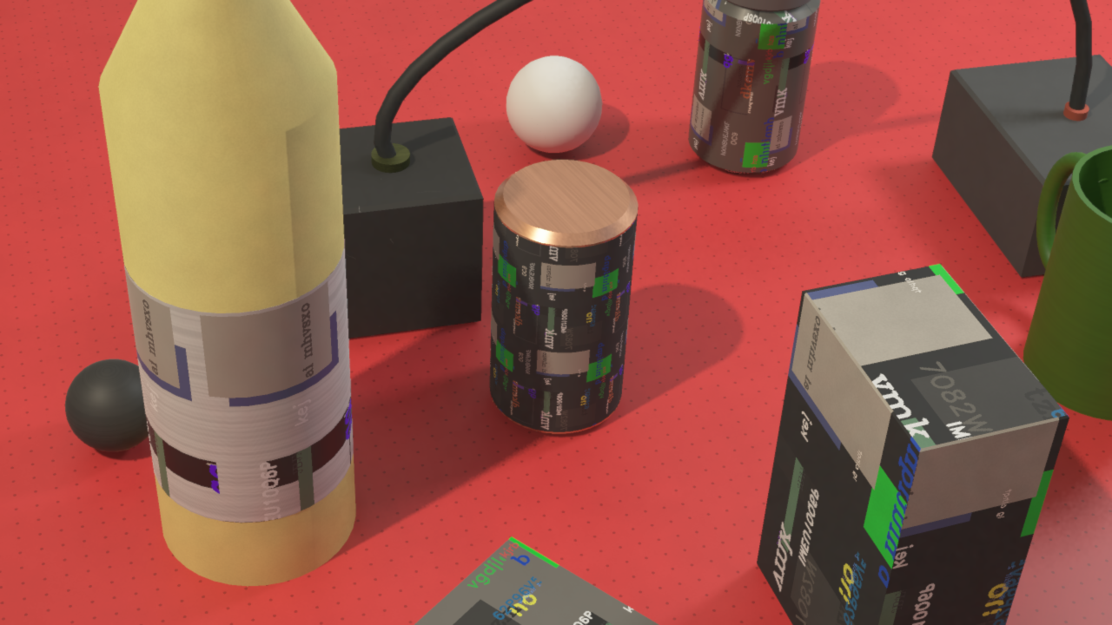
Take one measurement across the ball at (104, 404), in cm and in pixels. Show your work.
True size ≈ 4.2 cm
Edge pixels: (98, 361), (111, 451)
Apparent size = √((111 - 98)² + (451 - 361)²) = 91 px
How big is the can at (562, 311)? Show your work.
True size ≈ 13.3 cm
Edge pixels: (560, 433), (566, 160)
Apparent size = √((566 - 560)² + (433 - 160)²) = 273 px
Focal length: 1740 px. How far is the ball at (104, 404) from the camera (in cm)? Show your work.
Distance = focal length × true size / apparent size = 1740 × 4.2 / 91 = 80.3 cm
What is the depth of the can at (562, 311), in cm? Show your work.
Distance = focal length × true size / apparent size = 1740 × 13.3 / 273 = 84.8 cm
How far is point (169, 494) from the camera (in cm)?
75.0
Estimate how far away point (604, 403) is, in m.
0.845
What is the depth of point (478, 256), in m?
0.885
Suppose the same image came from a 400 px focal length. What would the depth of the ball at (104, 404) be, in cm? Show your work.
Distance = focal length × true size / apparent size = 400 × 4.2 / 91 = 18.5 cm
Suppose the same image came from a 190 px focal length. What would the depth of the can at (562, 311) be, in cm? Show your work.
Distance = focal length × true size / apparent size = 190 × 13.3 / 273 = 9.3 cm
